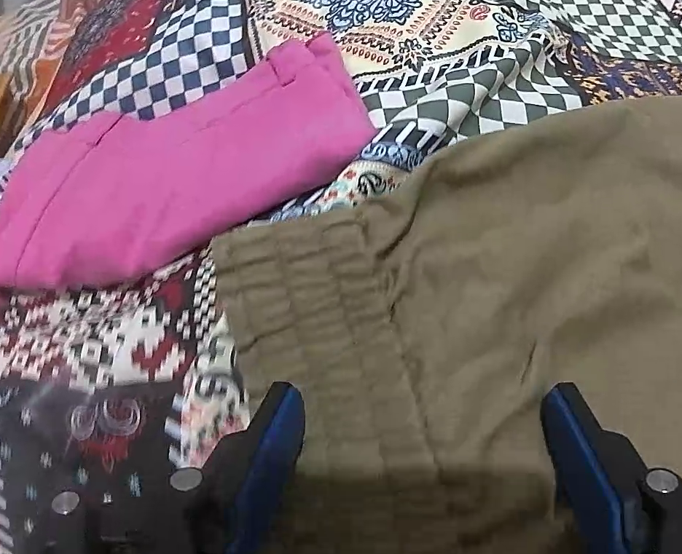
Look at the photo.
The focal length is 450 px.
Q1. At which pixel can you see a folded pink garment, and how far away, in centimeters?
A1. (167,188), 23.5 centimeters

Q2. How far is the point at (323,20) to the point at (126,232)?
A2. about 21.6 centimeters

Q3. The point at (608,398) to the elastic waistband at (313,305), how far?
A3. about 9.3 centimeters

